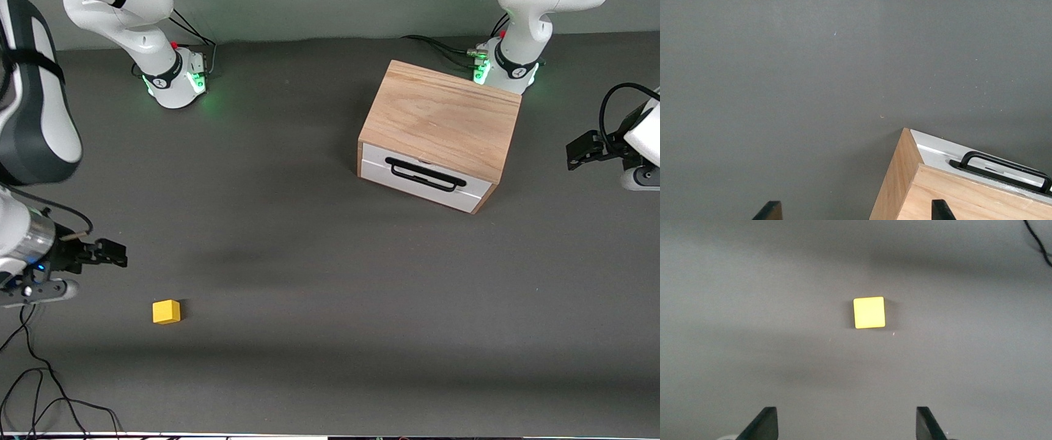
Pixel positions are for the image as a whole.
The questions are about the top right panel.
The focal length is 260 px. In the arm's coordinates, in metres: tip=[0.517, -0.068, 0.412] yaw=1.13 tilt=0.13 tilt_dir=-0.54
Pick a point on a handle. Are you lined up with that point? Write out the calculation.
Handle: pixel (1015, 166)
Spot straight below the gripper: (871, 107)
Gap right in the picture ≈ 0.245 m
Gap up in the picture ≈ -0.078 m
Picture right, in the arm's axes = (cos(yaw), sin(yaw)) = (cos(1.13), sin(1.13)) = (0.427, 0.904)
Picture up, in the arm's axes = (-sin(yaw), cos(yaw)) = (-0.904, 0.427)
Move = gap right · picture right + gap up · picture up = 0.245 · (0.427, 0.904) + (-0.078) · (-0.904, 0.427) = (0.175, 0.188) m
Target = tip + move = (0.517, -0.068) + (0.175, 0.188) = (0.692, 0.120) m
Length of the move = √(0.175² + 0.188²) = 0.257 m
Lined up (within 0.02 m)? 0.257 ≥ 0.02, so no
